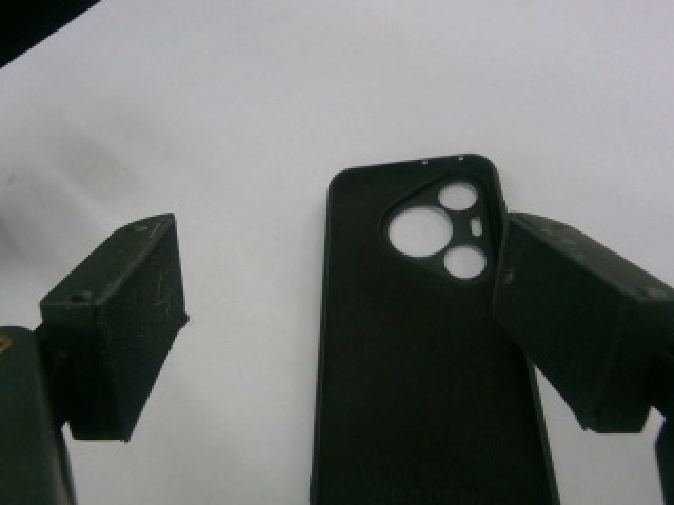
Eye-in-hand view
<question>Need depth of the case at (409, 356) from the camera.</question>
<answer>~18.1 cm</answer>
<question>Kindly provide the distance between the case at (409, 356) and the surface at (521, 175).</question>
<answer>~10.4 cm</answer>
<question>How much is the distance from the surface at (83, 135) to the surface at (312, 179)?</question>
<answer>~18.4 cm</answer>
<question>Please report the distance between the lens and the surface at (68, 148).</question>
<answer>~30.6 cm</answer>
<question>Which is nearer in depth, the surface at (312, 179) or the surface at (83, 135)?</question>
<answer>the surface at (312, 179)</answer>
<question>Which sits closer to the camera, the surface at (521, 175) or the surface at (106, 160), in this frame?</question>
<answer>the surface at (521, 175)</answer>
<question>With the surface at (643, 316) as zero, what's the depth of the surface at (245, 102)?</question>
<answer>~22.1 cm</answer>
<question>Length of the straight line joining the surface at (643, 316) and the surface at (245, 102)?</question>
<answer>~26.8 cm</answer>
